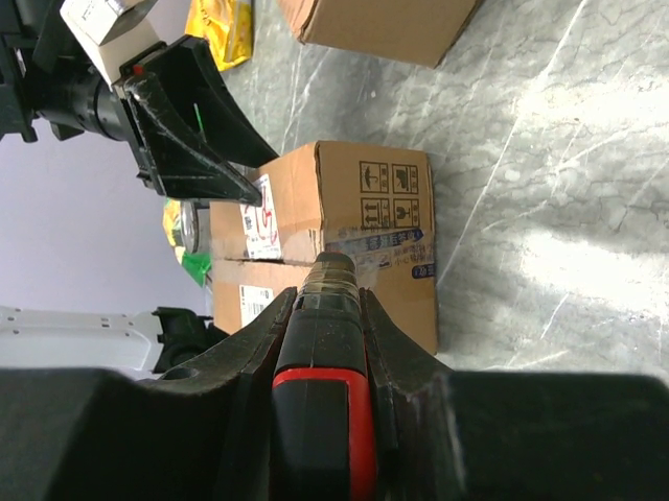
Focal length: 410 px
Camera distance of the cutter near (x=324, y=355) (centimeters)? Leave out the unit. 8.4
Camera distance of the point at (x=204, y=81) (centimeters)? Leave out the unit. 32.2
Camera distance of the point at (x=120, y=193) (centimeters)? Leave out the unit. 74.8
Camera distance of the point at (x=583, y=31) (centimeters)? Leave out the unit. 19.6
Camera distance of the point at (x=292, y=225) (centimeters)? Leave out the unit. 27.2
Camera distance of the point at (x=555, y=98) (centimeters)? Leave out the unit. 21.1
